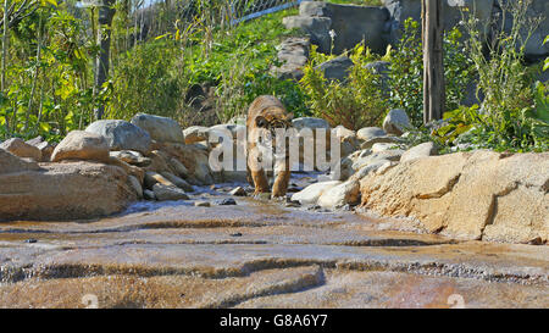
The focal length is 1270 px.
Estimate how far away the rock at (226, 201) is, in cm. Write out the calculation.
Endpoints: (217, 202), (236, 201)
Actual size ≈ 19.6 cm
Size in pixels = √((236 - 217)² + (202 - 201)²) = 19 px
Distance from the camera = focal length · actual size / size in pixels = 1270 · 19.6 / 19 = 1310.1 cm
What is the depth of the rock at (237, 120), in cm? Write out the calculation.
Endpoints: (226, 122), (245, 122)
Actual size ≈ 33.3 cm
Size in pixels = 245 - 226 = 19 px
Distance from the camera = focal length · actual size / size in pixels = 1270 · 33.3 / 19 = 2225.8 cm
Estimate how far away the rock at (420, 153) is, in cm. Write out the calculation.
Endpoints: (400, 158), (437, 147)
Actual size ≈ 40.0 cm
Size in pixels = √((437 - 400)² + (158 - 147)²) = 39 px
Distance from the camera = focal length · actual size / size in pixels = 1270 · 40.0 / 39 = 1302.6 cm
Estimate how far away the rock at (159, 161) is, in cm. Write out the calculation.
Endpoints: (146, 168), (171, 168)
Actual size ≈ 31.6 cm
Size in pixels = 171 - 146 = 25 px
Distance from the camera = focal length · actual size / size in pixels = 1270 · 31.6 / 25 = 1605.3 cm
